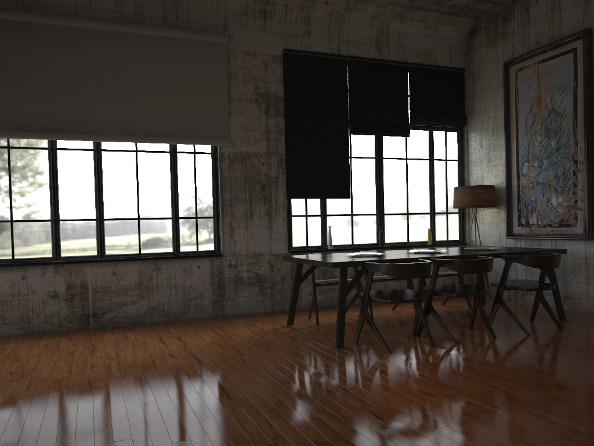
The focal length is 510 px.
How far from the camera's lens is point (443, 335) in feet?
21.3

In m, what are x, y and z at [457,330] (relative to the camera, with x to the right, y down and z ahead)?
(2.10, 1.19, 6.75)

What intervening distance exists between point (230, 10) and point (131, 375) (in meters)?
6.00

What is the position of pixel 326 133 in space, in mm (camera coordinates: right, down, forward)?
(512, -1857, 8991)

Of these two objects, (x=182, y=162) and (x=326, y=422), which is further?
(x=182, y=162)

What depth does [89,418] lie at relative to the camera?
393 centimetres

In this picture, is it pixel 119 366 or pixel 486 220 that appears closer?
pixel 119 366

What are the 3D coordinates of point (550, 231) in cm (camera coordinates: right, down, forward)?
(410, -13, 830)

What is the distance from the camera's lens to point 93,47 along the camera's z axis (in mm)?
7484

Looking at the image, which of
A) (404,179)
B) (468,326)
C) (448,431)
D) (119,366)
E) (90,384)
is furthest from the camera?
(404,179)

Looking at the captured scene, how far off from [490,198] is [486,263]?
11.1 feet

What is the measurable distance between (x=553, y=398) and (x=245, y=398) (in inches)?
98.3

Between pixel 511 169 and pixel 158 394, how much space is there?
23.6ft

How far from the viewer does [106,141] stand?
25.3 ft

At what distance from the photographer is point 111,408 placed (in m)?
4.14

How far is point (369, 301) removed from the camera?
19.6ft

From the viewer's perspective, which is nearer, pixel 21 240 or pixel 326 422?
pixel 326 422

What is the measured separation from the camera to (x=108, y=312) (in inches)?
302

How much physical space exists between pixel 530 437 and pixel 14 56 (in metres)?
7.65

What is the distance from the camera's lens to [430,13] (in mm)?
9435

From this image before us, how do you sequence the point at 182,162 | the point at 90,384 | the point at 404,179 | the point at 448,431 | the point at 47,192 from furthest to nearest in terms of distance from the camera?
the point at 404,179 > the point at 182,162 > the point at 47,192 > the point at 90,384 > the point at 448,431

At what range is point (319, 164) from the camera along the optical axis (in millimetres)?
8952

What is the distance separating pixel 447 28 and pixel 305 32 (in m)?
2.93
